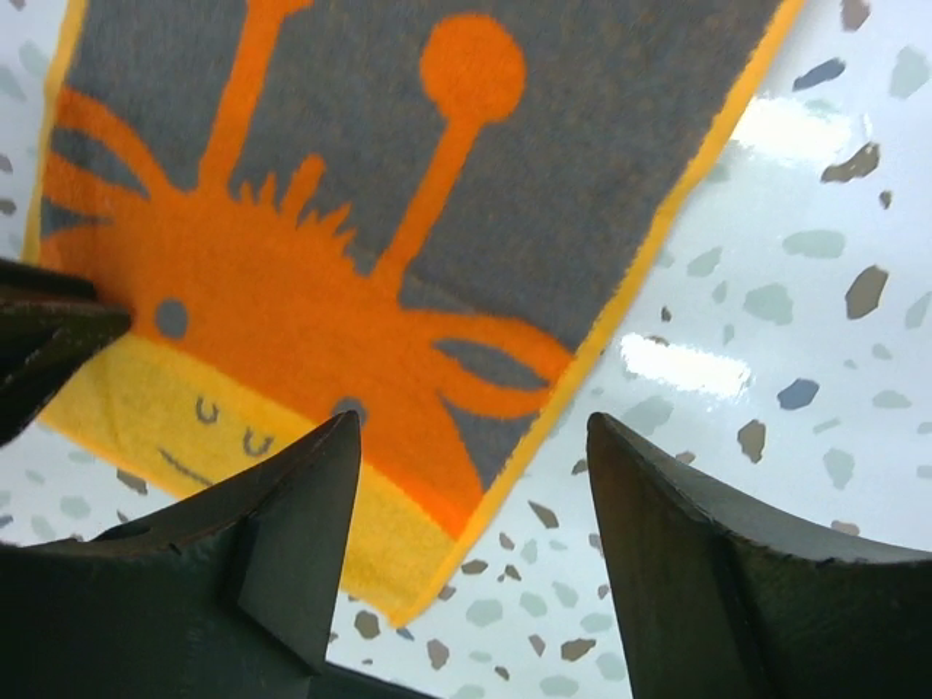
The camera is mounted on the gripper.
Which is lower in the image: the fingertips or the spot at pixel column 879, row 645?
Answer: The spot at pixel column 879, row 645.
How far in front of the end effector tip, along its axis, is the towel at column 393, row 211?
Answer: Approximately 11.1 centimeters.
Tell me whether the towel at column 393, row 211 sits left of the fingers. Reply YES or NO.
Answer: YES.
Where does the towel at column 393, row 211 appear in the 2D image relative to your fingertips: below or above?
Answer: Above.
